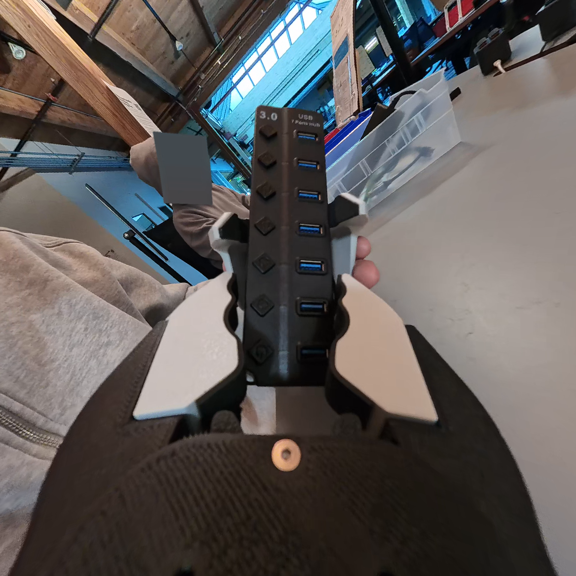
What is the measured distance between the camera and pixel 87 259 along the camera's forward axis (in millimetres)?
290

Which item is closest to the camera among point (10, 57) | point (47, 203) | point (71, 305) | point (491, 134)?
point (71, 305)

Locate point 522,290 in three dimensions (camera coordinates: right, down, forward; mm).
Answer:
(155, 1, 160)

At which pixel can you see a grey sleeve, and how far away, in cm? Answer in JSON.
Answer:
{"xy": [62, 296], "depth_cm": 23.0}

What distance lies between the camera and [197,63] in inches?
196.02

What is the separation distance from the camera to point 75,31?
2.64 m

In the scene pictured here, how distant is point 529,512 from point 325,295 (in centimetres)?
9.0

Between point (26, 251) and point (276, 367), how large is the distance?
291 mm

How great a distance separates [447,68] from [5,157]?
6044mm

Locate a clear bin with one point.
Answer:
[405, 149]

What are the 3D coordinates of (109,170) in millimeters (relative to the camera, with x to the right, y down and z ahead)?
(-3433, -2261, 4651)

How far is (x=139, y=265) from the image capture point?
3.86 m

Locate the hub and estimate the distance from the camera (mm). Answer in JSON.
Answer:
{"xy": [285, 249], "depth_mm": 127}

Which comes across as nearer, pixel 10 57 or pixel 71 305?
pixel 71 305

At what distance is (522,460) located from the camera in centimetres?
10.9

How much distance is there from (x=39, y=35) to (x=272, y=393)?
7.725 feet

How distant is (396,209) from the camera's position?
0.36m

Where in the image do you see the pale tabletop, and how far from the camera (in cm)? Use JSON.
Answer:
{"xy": [483, 280], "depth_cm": 18.4}

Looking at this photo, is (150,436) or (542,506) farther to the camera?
(542,506)

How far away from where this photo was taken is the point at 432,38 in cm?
306.9

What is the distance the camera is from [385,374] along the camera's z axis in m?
0.07
